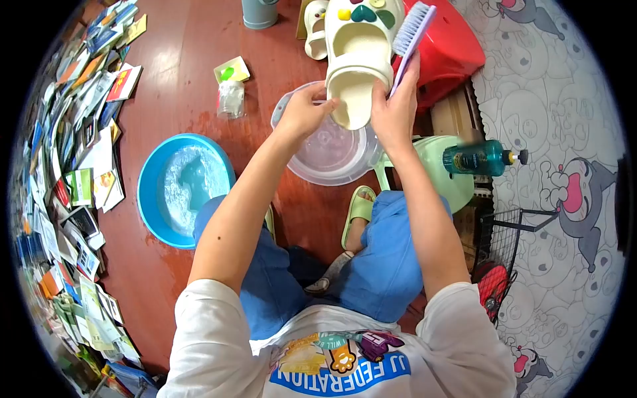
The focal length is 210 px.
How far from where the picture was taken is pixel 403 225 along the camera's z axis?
34.6 centimetres

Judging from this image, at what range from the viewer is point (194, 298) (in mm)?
185

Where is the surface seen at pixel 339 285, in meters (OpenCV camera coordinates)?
(0.047, 0.208, 0.497)

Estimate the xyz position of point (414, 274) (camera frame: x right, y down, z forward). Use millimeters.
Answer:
(184, 137, 354)

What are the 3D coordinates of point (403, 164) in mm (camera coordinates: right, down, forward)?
(118, -58, 271)

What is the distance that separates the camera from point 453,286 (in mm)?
222

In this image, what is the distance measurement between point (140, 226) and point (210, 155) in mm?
513

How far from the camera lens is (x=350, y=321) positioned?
1.246ft

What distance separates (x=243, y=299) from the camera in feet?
1.069

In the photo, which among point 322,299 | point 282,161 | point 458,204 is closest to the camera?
point 282,161

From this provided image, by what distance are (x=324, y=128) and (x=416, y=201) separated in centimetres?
53.8

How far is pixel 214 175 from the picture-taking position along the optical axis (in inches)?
23.96

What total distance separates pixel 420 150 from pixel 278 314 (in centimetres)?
55.0

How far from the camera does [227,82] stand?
0.561 metres

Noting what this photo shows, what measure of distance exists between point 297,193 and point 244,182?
498mm

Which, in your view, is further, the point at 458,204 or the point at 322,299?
the point at 458,204

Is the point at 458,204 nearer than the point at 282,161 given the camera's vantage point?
No

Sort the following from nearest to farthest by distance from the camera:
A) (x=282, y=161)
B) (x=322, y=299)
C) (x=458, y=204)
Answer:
(x=282, y=161)
(x=322, y=299)
(x=458, y=204)

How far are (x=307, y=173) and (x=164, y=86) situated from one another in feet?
2.575

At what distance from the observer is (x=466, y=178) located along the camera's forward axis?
1.769 ft

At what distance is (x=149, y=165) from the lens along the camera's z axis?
498 millimetres

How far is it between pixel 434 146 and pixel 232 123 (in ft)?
2.276
